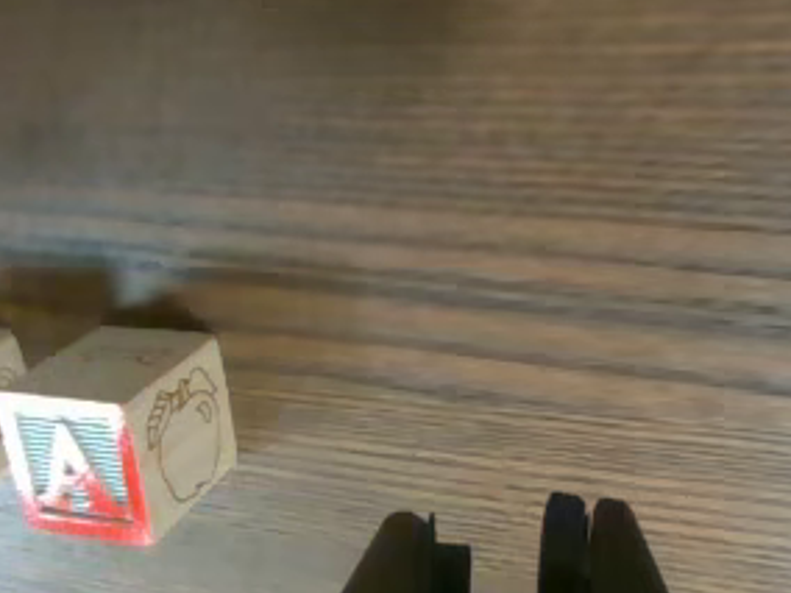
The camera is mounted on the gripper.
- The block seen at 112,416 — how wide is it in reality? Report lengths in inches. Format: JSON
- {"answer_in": 1.6}
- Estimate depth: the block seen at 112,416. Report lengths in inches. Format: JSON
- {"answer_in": 6.3}
